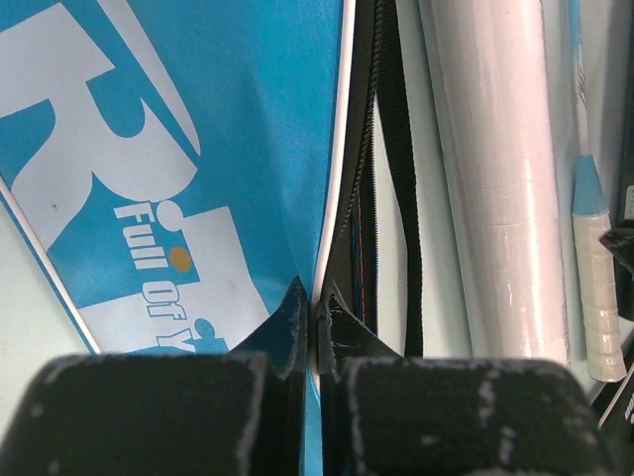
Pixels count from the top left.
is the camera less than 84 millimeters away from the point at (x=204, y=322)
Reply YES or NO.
NO
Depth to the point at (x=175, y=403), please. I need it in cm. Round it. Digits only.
3
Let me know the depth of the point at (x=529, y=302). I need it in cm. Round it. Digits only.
25
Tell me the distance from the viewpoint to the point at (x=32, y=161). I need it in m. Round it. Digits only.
0.17
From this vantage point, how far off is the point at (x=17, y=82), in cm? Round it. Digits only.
16
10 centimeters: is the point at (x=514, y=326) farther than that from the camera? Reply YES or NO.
YES
